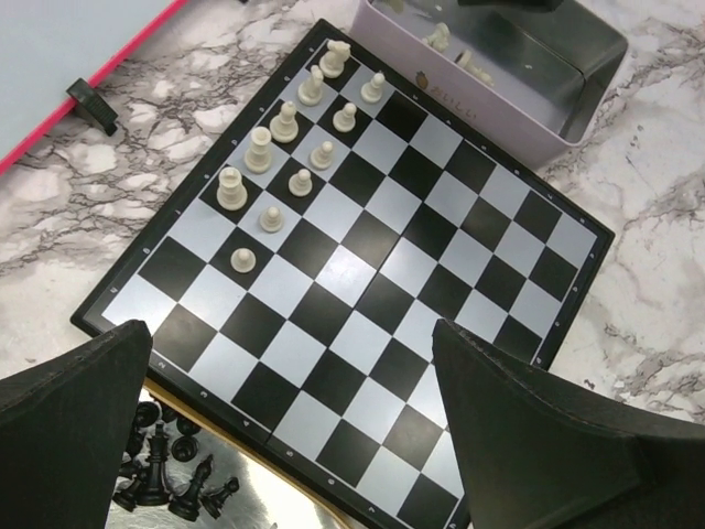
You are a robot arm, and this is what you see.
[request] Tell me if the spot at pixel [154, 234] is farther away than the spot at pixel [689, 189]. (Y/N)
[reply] N
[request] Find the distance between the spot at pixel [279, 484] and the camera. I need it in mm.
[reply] About 301 millimeters.
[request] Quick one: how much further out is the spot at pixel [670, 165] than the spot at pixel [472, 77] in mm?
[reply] It's 95 millimeters deeper.
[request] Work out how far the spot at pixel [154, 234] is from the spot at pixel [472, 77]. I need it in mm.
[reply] My estimate is 243 millimeters.
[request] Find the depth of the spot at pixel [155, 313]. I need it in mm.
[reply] About 289 millimeters from the camera.
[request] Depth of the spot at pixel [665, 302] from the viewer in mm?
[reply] Maybe 408 millimeters.
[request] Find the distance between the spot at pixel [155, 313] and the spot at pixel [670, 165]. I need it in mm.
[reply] Straight line: 442 millimeters.
